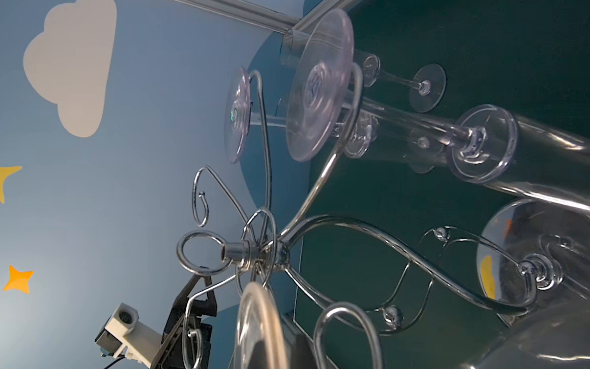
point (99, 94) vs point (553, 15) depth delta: 33 cm
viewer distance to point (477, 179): 19 cm
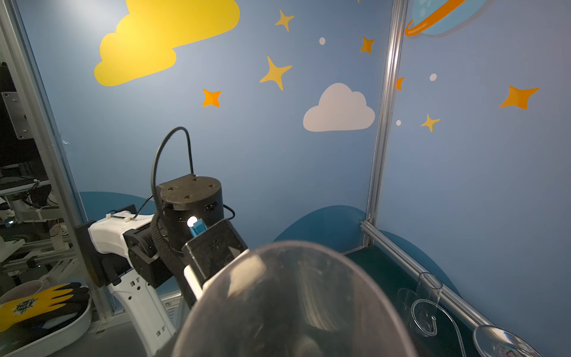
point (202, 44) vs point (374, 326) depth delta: 49 cm
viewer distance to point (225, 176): 67 cm
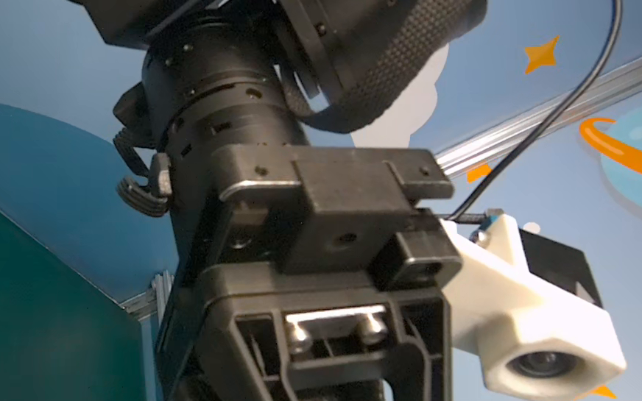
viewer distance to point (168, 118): 17 cm
